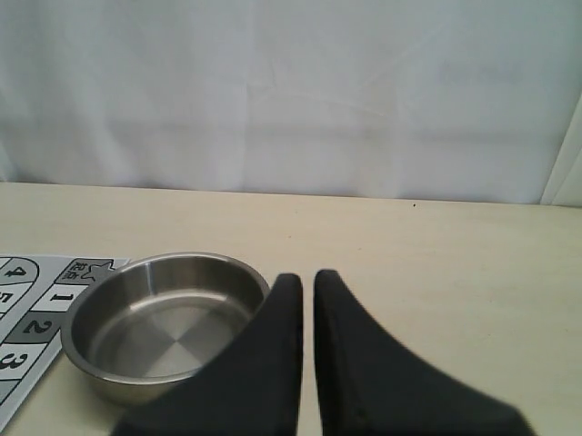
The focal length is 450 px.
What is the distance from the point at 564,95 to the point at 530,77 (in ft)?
0.186

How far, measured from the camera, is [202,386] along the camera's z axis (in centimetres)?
6.5

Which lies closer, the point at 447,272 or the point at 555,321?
the point at 555,321

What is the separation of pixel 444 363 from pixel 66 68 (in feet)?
2.126

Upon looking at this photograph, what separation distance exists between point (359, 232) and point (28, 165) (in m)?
0.564

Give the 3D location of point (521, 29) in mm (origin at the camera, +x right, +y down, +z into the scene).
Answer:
(310, -228, 606)

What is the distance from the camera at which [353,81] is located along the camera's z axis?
0.655m

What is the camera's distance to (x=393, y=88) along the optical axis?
65.5 centimetres

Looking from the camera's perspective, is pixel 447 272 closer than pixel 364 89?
Yes

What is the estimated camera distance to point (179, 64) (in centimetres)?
66.3

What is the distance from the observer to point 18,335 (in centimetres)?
42.6

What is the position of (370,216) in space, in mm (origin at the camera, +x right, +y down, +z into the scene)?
(120, 25, 670)

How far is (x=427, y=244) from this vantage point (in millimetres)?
595

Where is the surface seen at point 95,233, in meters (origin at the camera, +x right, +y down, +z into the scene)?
(-0.263, 0.046, 0.609)

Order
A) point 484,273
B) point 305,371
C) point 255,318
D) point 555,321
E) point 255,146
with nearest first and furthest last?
point 255,318 < point 305,371 < point 555,321 < point 484,273 < point 255,146

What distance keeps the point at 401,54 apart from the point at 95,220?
494 mm

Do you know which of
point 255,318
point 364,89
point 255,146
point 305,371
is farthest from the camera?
point 255,146

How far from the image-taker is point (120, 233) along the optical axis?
61.0cm

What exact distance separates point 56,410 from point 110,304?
0.362ft

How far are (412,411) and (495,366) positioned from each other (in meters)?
0.401

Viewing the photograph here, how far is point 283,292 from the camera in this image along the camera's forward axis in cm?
10.2

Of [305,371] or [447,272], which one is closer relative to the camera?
[305,371]

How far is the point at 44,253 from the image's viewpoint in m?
0.560
